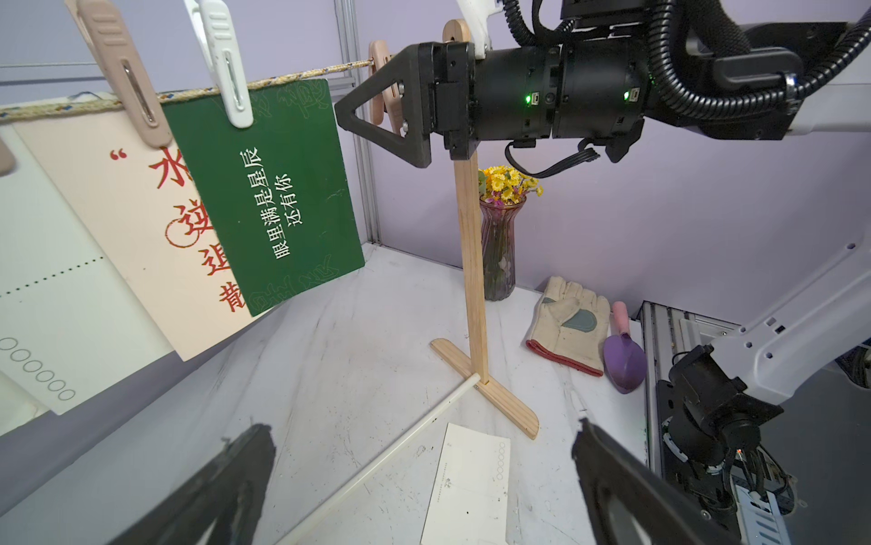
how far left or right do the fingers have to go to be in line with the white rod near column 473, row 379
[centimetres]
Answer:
Right 7 cm
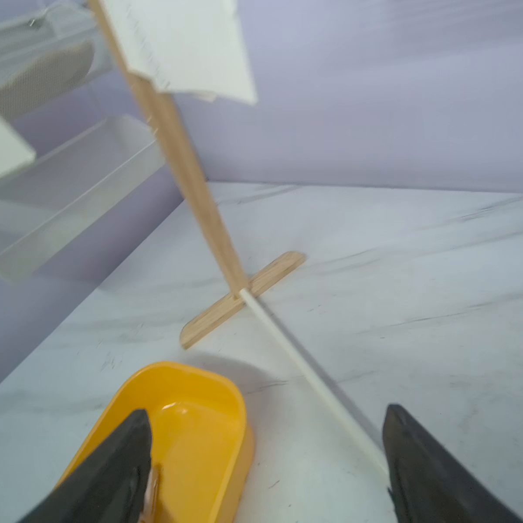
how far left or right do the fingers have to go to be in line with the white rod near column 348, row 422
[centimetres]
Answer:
Right 8 cm
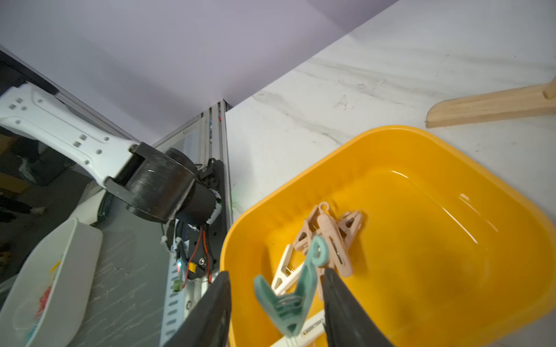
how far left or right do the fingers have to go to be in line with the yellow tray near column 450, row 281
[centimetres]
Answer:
Right 15 cm
